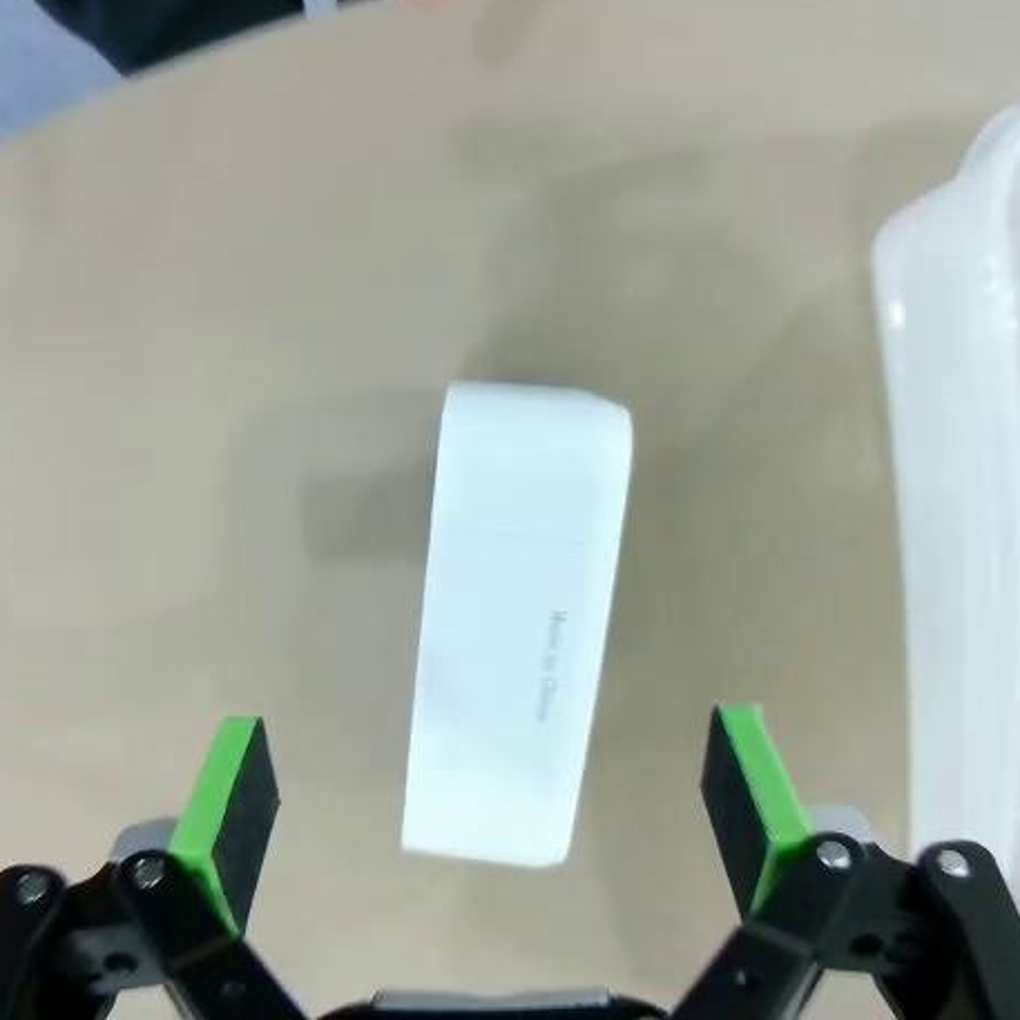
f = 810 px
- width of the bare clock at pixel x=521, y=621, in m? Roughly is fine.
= 0.05
